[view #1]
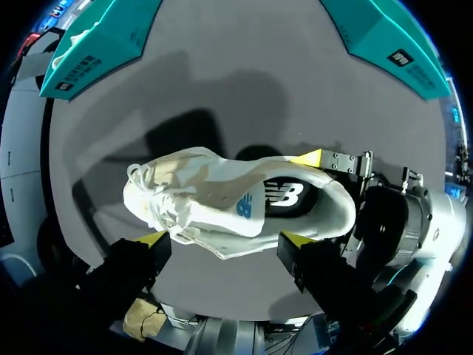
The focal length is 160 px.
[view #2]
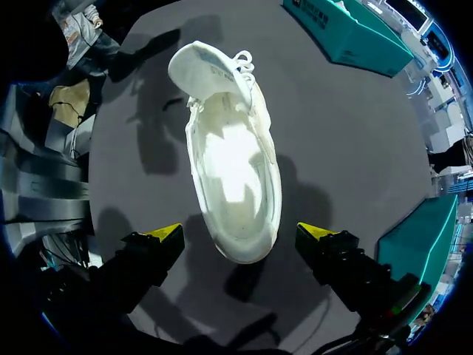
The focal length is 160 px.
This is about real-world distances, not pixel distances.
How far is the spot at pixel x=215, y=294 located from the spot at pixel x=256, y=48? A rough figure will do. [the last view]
49 cm.
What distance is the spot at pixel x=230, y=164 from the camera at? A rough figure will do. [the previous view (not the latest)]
16 cm.
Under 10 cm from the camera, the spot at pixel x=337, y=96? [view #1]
No.
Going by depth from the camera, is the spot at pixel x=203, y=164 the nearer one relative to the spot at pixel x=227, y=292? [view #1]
Yes.
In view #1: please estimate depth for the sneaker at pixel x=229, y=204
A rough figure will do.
12 cm.
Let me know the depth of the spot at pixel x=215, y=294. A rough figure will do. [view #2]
20 cm.
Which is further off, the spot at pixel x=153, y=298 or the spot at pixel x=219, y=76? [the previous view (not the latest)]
The spot at pixel x=153, y=298.
